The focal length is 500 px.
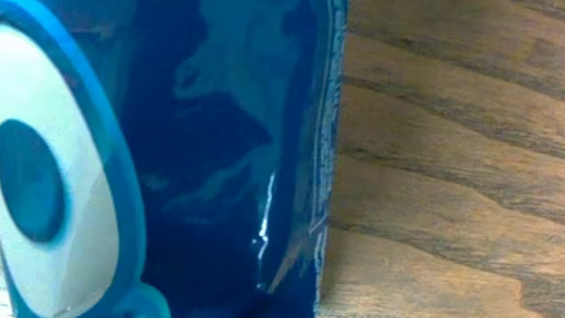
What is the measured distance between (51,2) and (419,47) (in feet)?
0.206

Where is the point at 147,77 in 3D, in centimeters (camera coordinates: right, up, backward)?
(-1.4, 0.9, -5.2)

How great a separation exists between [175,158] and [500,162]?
7.2 cm

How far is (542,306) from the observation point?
12.0cm

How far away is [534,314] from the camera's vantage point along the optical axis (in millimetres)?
121

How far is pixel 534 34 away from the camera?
0.096 m

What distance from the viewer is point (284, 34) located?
0.193ft

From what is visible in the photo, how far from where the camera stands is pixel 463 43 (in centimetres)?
9.3

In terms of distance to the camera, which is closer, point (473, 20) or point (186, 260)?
point (186, 260)

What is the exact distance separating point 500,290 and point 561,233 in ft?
0.056

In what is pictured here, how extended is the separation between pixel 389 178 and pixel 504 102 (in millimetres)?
24

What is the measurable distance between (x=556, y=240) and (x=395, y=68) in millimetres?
55

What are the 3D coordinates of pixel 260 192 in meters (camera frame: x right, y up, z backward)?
(-0.003, -0.004, -0.061)

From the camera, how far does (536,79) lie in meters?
0.099

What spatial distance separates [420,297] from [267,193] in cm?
6.3

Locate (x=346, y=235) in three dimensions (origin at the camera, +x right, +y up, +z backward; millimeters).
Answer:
(12, -15, -101)

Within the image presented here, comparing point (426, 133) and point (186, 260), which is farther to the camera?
point (426, 133)

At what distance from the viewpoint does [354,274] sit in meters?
0.105

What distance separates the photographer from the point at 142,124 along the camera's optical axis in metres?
0.053

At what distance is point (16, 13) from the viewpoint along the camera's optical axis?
0.157 ft

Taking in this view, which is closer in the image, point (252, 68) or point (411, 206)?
point (252, 68)
